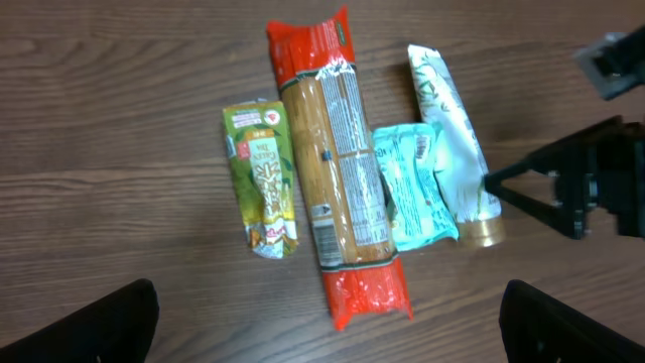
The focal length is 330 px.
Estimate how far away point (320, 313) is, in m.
0.332
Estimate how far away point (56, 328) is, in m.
0.068
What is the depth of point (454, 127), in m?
0.317
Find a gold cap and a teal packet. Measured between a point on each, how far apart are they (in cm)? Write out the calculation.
Gold cap: pixel (482, 233), depth ≈ 32.1 cm
Teal packet: pixel (404, 141), depth ≈ 32.8 cm
Difference across the image ≈ 11.8 cm
Depth difference = 32.8 − 32.1 = 0.7 cm
Straight-line distance = √(difference across the image² + depth difference²) = √(11.8² + 0.7²) = 11.8 cm
